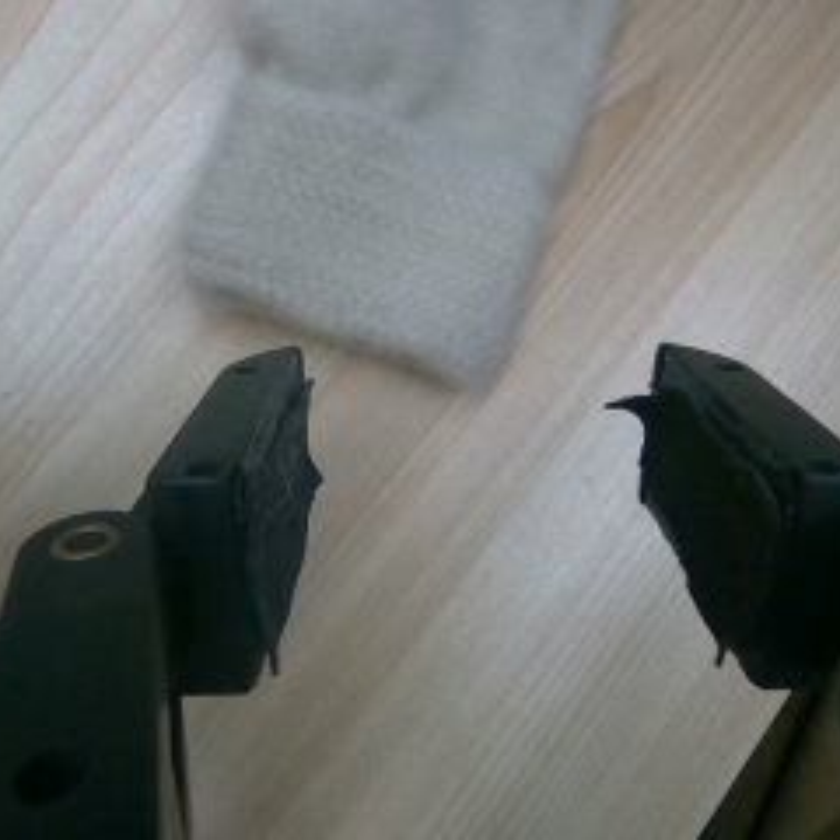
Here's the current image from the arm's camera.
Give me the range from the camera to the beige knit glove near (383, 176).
17 centimeters.
